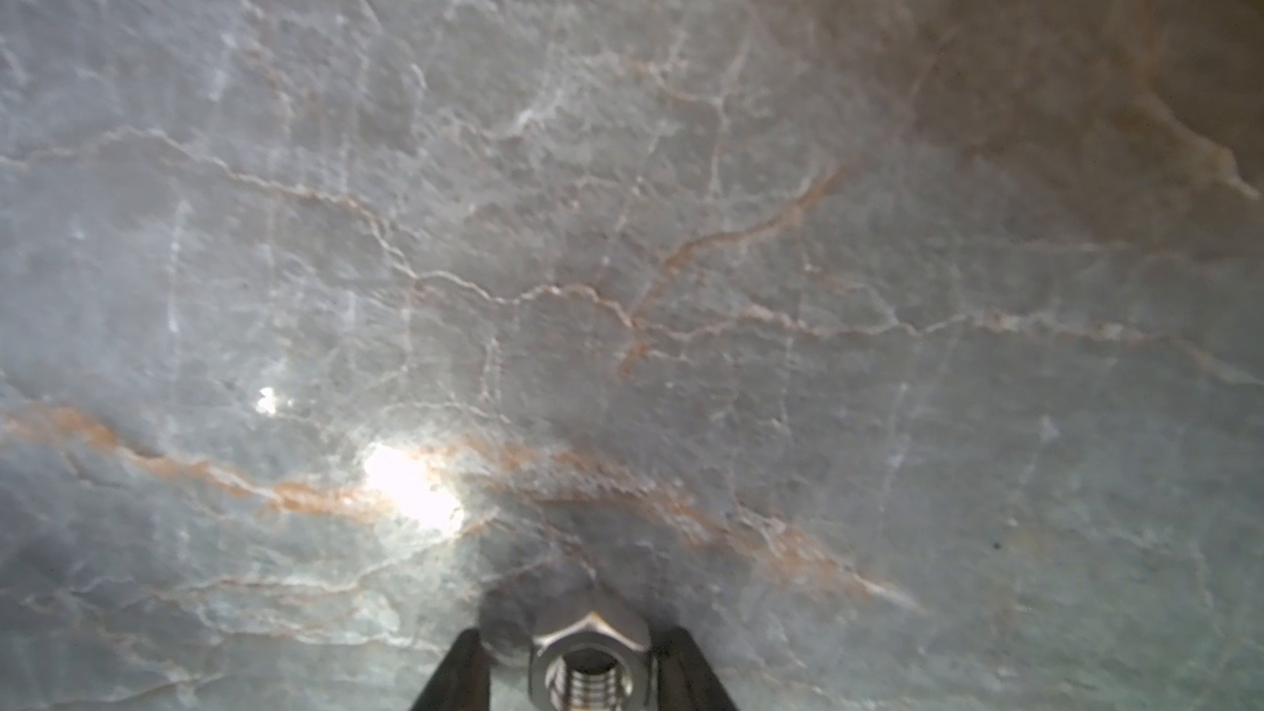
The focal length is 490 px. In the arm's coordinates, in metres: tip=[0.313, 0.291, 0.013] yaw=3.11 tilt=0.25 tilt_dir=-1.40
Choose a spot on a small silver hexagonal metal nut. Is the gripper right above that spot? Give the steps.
Small silver hexagonal metal nut: at (588, 680)
Spot straight below the gripper: (570, 663)
Offset right in the picture ≈ 0.003 m
Offset up in the picture ≈ -0.002 m
Picture right, in the arm's axes = (cos(yaw), sin(yaw)) = (cos(3.11), sin(3.11)) = (-1.000, 0.032)
Picture up, in the arm's axes = (-sin(yaw), cos(yaw)) = (-0.032, -1.000)
Move = offset right * picture right + offset up * picture up = 0.003 * (-1.000, 0.032) + (-0.002) * (-0.032, -1.000) = (-0.003, 0.002) m
Target = tip + move = (0.313, 0.291) + (-0.003, 0.002) = (0.310, 0.293) m
Length of the move = sqrt((-0.003)^2 + 0.002^2) = 0.004 m
Lined up (within 0.02 m)? 0.004 < 0.02, so yes
